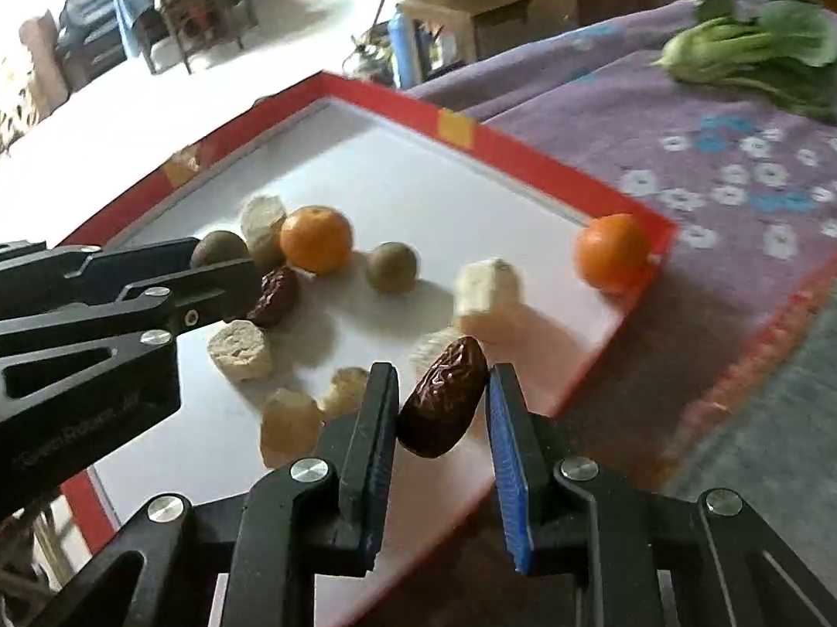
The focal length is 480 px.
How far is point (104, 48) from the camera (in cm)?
303.0
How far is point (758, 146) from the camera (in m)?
0.27
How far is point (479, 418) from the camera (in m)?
0.16
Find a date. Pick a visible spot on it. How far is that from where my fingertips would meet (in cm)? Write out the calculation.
Where the fingertips would meet: pixel (438, 390), depth: about 12.9 cm
Date: pixel (442, 396), depth: about 11.5 cm
Ahead = object depth - fingertip depth = 11.5 - 12.9 = -1.4 cm
Right of the fingertips: about 0.1 cm
Down from the fingertips: about -0.2 cm
Straight-line distance = sqrt(ahead^2 + right^2 + down^2) = sqrt((-1.4)^2 + 0.1^2 + (-0.2)^2) = 1.4 cm
